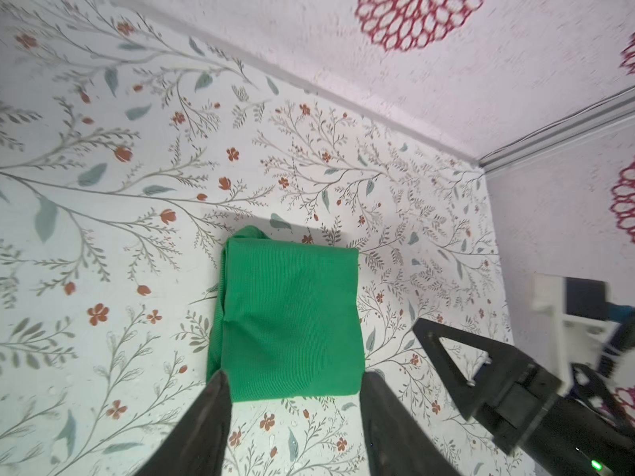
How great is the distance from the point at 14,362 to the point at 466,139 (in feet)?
2.545

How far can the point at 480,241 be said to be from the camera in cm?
55.8

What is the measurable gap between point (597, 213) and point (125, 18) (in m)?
0.824

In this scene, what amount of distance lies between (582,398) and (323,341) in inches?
8.55

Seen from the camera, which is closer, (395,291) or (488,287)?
(395,291)

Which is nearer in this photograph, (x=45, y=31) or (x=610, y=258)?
(x=45, y=31)

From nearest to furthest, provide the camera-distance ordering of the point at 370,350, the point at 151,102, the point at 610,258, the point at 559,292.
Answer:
1. the point at 559,292
2. the point at 151,102
3. the point at 370,350
4. the point at 610,258

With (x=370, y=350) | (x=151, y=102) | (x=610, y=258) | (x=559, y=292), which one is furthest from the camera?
(x=610, y=258)

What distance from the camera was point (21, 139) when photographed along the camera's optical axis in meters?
0.222

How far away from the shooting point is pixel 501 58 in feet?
1.436

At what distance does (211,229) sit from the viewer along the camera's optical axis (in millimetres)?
292

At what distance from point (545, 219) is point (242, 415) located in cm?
70.2

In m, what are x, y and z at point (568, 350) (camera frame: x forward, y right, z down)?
(0.223, 0.196, 0.083)

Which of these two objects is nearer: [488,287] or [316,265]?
[316,265]

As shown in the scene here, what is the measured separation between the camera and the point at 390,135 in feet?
1.608

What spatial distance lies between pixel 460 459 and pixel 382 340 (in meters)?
0.212

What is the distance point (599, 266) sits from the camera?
1.764ft

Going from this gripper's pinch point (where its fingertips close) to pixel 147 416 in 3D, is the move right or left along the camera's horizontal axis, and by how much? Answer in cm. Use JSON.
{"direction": "left", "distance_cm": 14.6}

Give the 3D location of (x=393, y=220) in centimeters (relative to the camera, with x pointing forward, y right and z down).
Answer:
(44.3, 12.0, -2.7)

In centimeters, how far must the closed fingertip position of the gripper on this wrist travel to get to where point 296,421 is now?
24.8

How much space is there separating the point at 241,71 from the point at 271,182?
149mm

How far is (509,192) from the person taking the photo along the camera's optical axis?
676 mm

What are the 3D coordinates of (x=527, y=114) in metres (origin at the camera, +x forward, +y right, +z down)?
(0.563, 0.421, -0.233)

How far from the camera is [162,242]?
26.5 centimetres

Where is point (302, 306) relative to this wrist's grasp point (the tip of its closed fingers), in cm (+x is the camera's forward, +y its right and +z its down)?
(20.8, -1.3, 2.3)

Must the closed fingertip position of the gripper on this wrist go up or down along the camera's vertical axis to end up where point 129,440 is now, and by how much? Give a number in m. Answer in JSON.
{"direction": "down", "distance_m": 0.113}

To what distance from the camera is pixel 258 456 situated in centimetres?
27.0
